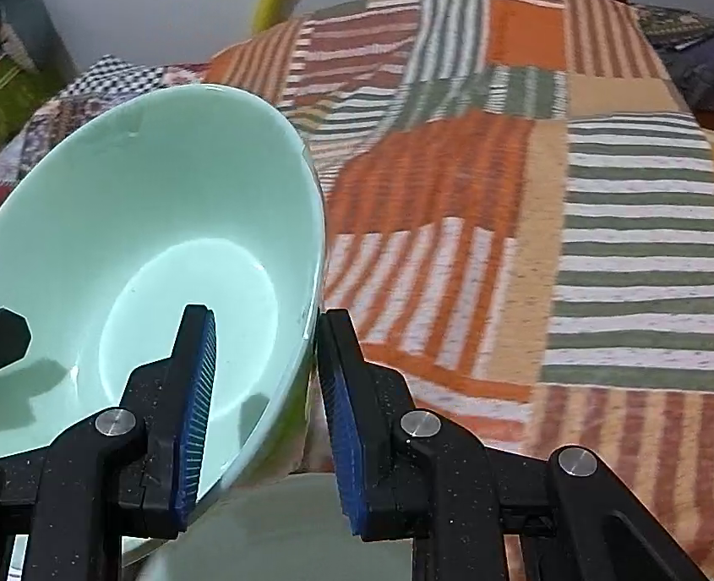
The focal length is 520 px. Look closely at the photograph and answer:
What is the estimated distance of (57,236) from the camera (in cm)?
16.6

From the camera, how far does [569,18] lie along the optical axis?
24.14 inches

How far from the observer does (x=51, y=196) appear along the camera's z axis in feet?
0.532

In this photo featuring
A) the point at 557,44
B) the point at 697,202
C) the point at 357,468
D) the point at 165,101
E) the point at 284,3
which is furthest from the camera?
the point at 284,3

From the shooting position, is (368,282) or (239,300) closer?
(239,300)

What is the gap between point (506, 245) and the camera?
1.163 ft

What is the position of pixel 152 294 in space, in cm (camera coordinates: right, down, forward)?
(-6.9, 0.3, 16.9)

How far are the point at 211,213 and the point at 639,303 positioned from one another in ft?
0.857

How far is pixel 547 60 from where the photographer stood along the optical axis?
0.558 metres

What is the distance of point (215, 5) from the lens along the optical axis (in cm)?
138.2

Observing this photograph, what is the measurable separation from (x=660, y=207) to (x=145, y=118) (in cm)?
33.8

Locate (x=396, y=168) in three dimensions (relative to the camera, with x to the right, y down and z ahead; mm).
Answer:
(34, -100, 428)

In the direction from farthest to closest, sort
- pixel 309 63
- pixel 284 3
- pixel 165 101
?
pixel 284 3 → pixel 309 63 → pixel 165 101

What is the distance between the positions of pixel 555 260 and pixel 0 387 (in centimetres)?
32.2

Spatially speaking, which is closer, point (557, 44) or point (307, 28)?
point (557, 44)

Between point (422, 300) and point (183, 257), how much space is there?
0.184 meters

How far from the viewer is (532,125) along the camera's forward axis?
1.459 feet

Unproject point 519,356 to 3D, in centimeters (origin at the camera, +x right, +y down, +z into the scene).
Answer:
(9.8, 4.2, 30.5)

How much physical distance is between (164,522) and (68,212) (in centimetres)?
13.8

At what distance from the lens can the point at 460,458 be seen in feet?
0.260

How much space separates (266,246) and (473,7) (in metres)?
0.645

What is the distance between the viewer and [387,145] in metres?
0.491
